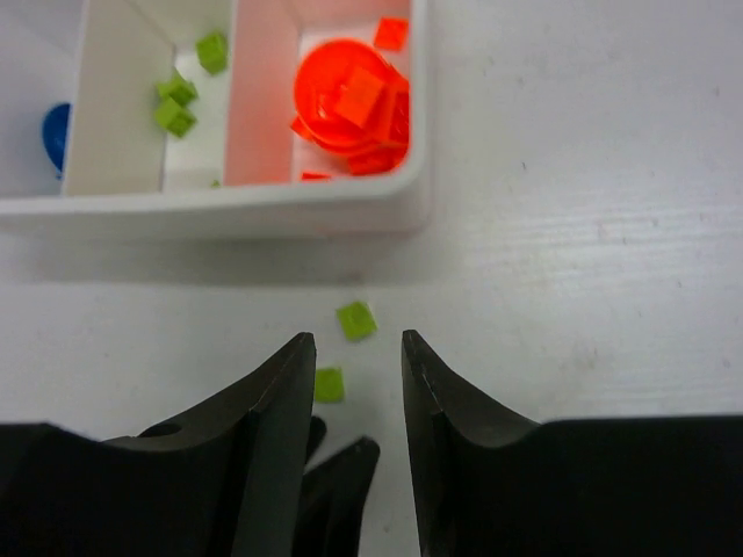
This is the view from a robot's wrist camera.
What's the along-axis gap between the gripper tips and the stray green brick at (356, 319)?
50 millimeters in the pointing direction.

The tiny orange-red square plastic brick at (362, 92): still ahead of the fingertips after they advance 260 millimeters in the direction they face?
no

For alignment with the stray green brick at (356, 319), what lateral step should the arm take?
3 millimeters to the left, roughly.

